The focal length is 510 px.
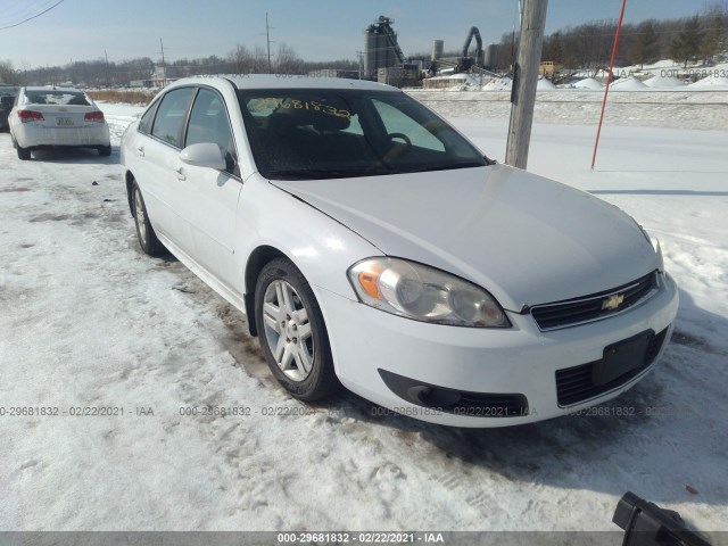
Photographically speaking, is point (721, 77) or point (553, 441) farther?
point (721, 77)

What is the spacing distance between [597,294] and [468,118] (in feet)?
57.0

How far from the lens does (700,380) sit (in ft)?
9.11

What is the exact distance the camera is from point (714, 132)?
12.6 meters

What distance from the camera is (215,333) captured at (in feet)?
10.7

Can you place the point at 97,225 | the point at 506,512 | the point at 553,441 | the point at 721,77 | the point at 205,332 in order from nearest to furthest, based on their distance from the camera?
the point at 506,512, the point at 553,441, the point at 205,332, the point at 97,225, the point at 721,77

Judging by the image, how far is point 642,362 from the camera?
2244 mm

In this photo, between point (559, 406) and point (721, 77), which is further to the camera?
point (721, 77)

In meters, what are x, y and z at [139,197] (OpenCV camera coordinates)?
(-1.99, -0.67, 4.52)

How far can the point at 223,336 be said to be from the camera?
324 centimetres

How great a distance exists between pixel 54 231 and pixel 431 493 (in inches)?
199

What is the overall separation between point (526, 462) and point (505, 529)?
0.38 metres

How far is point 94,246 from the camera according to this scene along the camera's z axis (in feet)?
16.2

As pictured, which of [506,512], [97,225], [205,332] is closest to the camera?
[506,512]

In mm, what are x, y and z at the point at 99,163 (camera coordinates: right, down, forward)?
(-5200, -2158, 10062)

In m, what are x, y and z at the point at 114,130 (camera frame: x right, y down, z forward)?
(-7.99, -4.57, 16.38)

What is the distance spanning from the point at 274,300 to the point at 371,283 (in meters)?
0.78

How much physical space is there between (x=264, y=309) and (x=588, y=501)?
1.68 m

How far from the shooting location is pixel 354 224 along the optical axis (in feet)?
7.14

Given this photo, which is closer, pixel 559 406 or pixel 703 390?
pixel 559 406

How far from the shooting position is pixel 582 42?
52125 mm

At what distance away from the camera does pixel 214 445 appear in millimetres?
2270

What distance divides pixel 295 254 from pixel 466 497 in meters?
1.23
